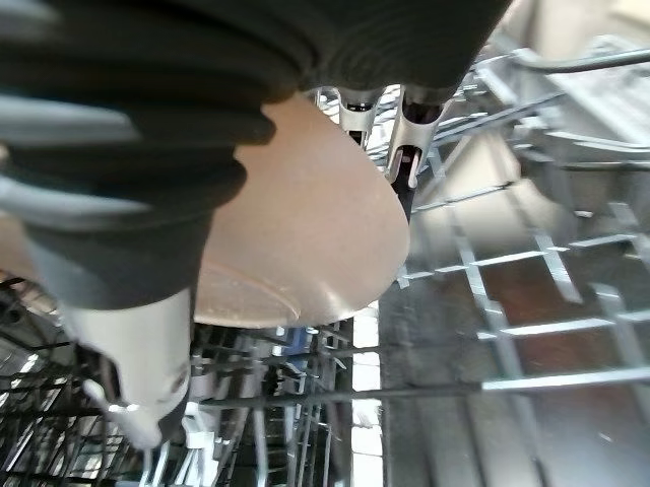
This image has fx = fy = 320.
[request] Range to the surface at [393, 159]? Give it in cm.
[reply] It's 12.4 centimeters away.
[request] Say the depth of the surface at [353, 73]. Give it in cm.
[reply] Its depth is about 7.3 centimeters.
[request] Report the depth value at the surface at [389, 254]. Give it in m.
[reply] Roughly 0.113 meters.
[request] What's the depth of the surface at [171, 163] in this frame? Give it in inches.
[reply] Close to 2.0 inches.
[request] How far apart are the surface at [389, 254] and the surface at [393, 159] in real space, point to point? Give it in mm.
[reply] Looks like 38 millimeters.
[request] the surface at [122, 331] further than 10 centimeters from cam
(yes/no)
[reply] No
